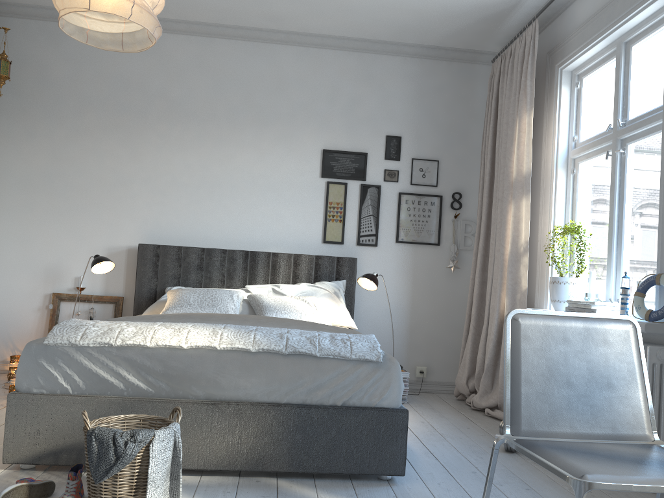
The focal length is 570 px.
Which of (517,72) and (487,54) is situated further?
(487,54)

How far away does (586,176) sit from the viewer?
12.0 feet

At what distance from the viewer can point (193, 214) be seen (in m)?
4.57

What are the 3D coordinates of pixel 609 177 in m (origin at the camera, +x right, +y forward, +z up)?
(1.64, 3.41, 0.49)

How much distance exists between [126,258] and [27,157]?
1.09 meters

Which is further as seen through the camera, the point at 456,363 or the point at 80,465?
the point at 456,363

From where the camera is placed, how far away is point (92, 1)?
168 cm

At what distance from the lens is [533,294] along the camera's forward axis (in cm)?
402

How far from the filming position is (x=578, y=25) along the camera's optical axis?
11.9 ft

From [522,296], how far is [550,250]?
37 centimetres

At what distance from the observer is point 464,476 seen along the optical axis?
2.61m

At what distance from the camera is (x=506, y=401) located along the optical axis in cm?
164

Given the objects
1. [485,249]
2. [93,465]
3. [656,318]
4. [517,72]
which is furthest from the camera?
[485,249]

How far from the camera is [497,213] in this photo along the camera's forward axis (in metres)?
4.11

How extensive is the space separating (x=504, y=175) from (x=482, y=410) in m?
1.65

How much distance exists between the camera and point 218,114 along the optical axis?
15.1 ft

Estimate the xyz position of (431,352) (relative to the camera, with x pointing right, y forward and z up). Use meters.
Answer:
(0.82, 4.71, -0.76)

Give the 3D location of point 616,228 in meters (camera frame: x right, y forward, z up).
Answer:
(1.60, 3.24, 0.17)

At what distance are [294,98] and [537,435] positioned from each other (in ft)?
12.0

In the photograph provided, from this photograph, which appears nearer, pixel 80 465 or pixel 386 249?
pixel 80 465

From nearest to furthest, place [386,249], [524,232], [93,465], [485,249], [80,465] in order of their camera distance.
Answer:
[93,465]
[80,465]
[524,232]
[485,249]
[386,249]

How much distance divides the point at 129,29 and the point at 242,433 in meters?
1.60

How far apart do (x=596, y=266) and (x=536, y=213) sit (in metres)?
0.71
